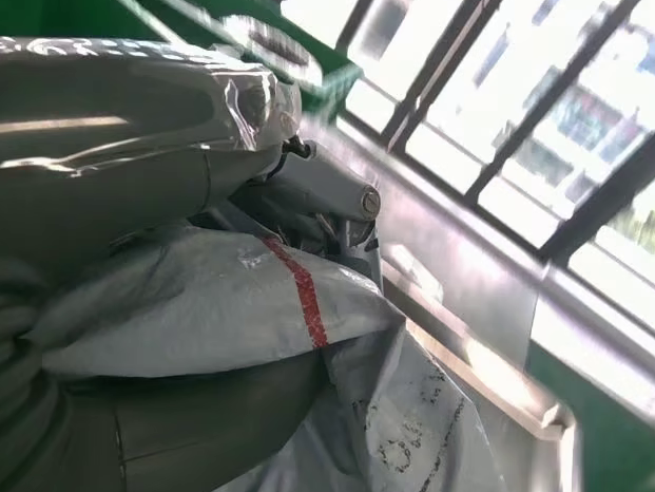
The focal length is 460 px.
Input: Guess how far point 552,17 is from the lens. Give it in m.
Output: About 1.826 m from the camera.
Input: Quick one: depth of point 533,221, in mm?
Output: Roughly 2068 mm.
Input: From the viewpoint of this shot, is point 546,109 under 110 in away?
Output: Yes.
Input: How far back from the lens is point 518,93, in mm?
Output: 1965 mm, roughly.
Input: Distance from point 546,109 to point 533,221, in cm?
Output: approx 48.7 cm
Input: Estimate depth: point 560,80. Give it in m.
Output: Estimated at 1.861 m.
